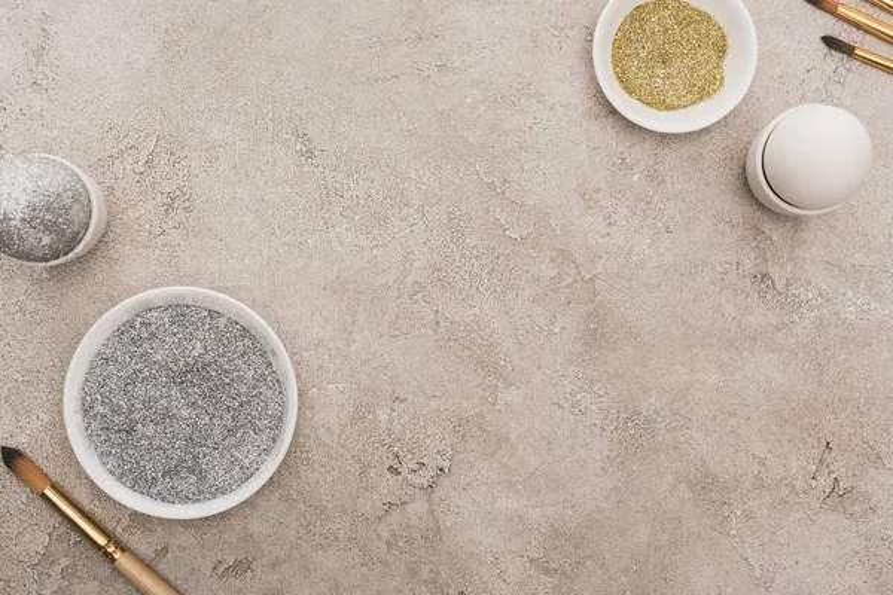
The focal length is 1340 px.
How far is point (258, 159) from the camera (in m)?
0.57
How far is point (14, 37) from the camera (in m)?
0.57
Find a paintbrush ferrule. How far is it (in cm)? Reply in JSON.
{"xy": [82, 522], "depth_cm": 55.4}
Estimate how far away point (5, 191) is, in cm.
51.9
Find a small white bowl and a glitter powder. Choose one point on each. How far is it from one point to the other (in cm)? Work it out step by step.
Small white bowl: at (98, 341), depth ≈ 54.8 cm
Glitter powder: at (182, 403), depth ≈ 55.5 cm
Difference in the image plane ≈ 4.2 cm
Depth difference = 55.5 - 54.8 = 0.7 cm
Straight-line distance = sqrt(difference in the image plane^2 + depth difference^2) = sqrt(4.2^2 + 0.7^2) = 4.3 cm
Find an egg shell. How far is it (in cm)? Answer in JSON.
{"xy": [817, 156], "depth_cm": 54.3}
